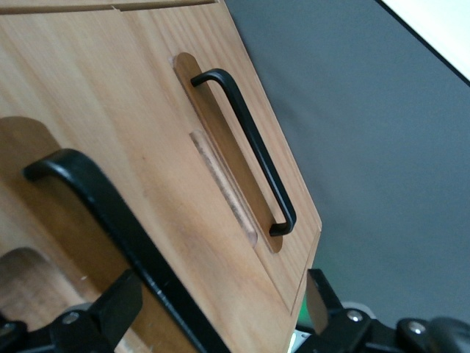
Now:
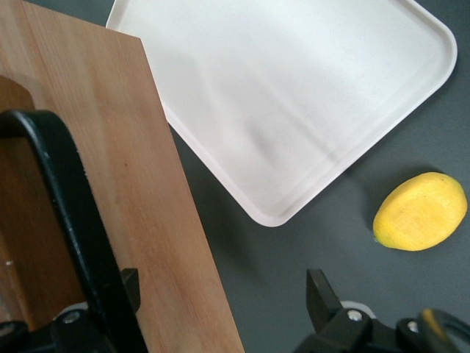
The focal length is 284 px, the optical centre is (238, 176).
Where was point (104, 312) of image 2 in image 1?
on the gripper
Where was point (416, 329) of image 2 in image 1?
on the gripper
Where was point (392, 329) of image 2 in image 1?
on the gripper
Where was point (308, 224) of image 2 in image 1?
out of view
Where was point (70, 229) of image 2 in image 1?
on the gripper
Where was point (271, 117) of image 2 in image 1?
out of view
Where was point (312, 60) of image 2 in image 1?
out of view
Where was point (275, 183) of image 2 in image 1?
out of view
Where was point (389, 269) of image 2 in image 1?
out of view
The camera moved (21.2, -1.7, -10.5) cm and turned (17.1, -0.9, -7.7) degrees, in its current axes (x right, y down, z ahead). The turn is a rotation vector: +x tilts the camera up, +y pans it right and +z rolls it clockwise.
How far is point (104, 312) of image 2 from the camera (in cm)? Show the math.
Same point in image 1: it moves with the camera, so can't triangulate
Estimated depth ≈ 9.8 cm
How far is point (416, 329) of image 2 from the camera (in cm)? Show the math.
Same point in image 1: it moves with the camera, so can't triangulate
Estimated depth ≈ 8.7 cm
